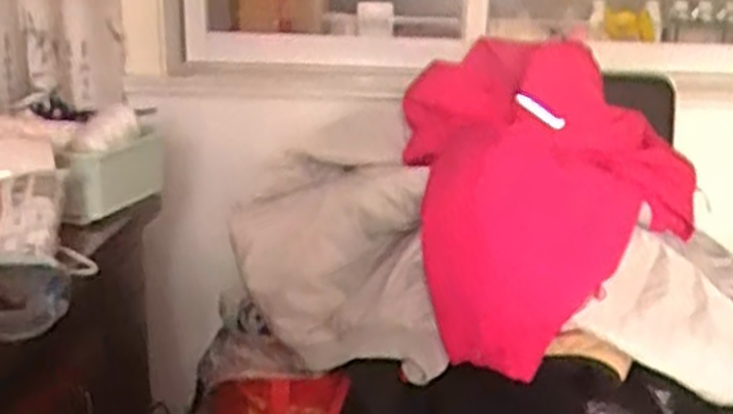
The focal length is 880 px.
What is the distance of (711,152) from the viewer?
5.316 ft

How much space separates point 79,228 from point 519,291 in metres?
0.677

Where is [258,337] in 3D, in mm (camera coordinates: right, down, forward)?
(-188, 227, 1522)

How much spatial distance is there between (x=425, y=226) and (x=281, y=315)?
1.065 ft

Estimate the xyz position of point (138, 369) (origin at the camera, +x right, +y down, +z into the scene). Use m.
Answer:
(-0.343, 0.244, 1.320)

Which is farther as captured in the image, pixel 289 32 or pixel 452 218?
pixel 289 32

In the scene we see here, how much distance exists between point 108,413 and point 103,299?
0.176m

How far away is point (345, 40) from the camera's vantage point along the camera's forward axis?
1.991 m

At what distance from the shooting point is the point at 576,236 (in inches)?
45.81

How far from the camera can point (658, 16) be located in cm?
176.9

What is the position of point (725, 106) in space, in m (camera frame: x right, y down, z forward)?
(0.655, -0.183, 1.597)

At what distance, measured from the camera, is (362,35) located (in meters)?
1.893

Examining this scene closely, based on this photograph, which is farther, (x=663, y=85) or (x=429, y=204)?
(x=663, y=85)

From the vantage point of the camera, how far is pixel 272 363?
1.488 m

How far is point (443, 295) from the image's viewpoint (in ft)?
3.934

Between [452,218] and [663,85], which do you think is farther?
[663,85]

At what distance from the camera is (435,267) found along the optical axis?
118.6 cm

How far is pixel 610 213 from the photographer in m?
1.179

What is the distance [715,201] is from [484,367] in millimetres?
719

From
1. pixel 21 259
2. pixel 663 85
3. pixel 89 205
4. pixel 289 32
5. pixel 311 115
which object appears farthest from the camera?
pixel 289 32

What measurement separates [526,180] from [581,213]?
85 mm

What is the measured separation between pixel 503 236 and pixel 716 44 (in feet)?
3.004

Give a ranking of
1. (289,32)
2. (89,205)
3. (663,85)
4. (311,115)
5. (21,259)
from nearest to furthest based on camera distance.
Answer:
(21,259)
(89,205)
(663,85)
(311,115)
(289,32)
